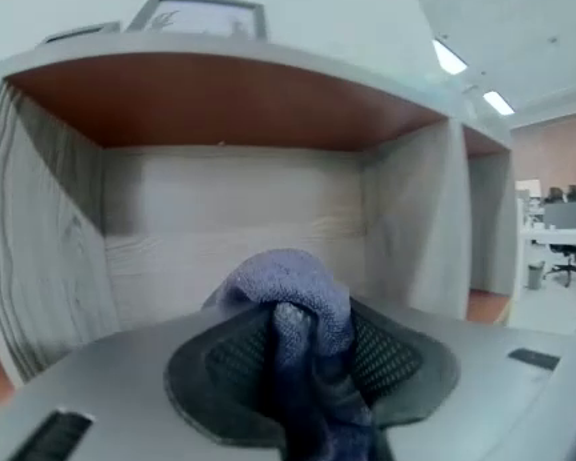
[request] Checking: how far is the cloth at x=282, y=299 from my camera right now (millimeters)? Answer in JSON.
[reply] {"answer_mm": 94}
